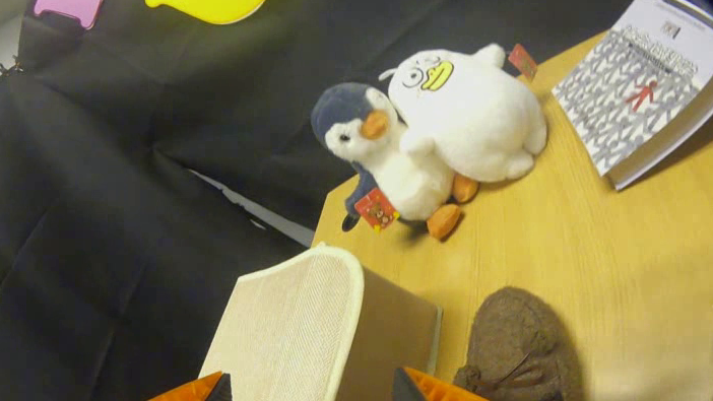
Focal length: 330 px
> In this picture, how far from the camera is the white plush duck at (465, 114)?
about 319 millimetres
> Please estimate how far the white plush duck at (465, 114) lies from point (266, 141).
about 642 millimetres
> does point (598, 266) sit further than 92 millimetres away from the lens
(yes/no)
yes
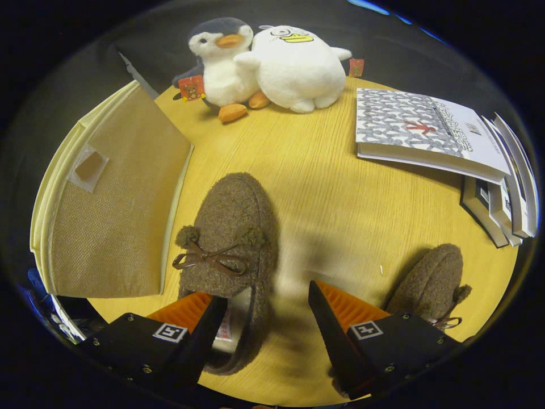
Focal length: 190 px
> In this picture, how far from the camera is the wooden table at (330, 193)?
about 224 millimetres
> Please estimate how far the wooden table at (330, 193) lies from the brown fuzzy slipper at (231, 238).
about 141 millimetres
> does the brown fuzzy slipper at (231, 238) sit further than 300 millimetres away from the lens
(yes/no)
no
